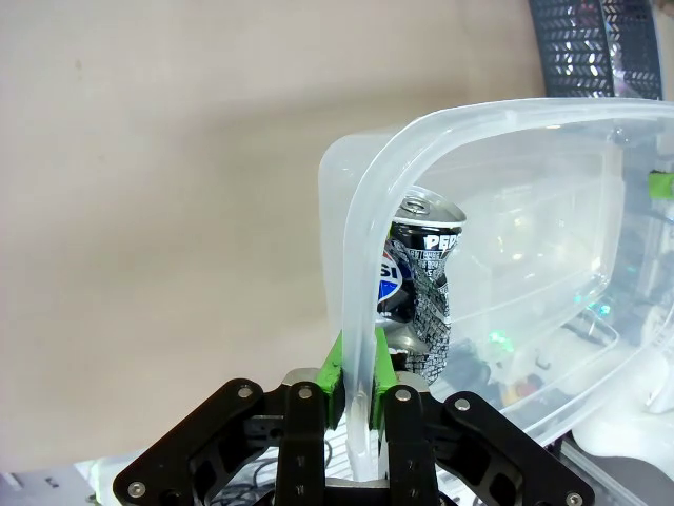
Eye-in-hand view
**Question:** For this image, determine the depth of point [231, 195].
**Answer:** 13.9 inches

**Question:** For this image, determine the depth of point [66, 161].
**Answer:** 10.9 inches

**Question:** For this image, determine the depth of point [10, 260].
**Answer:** 10.8 inches

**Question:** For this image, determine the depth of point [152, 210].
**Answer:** 12.8 inches

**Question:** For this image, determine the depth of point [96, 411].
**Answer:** 14.1 inches

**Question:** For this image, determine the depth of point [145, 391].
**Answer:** 14.8 inches

